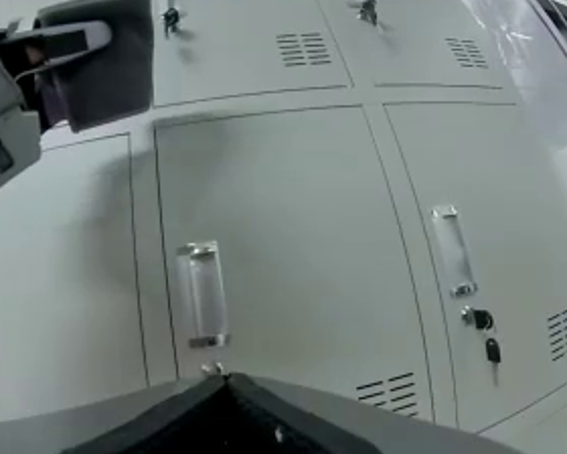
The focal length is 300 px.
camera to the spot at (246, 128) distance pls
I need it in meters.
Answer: ~0.344 m.
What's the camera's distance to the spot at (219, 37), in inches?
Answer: ~14.8 in.
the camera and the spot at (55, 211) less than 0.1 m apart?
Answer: No.
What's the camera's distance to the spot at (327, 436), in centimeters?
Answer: ~6.7 cm.
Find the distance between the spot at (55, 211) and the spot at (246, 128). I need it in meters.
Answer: ~0.240 m.
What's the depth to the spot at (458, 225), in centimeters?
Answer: ~35.8 cm.
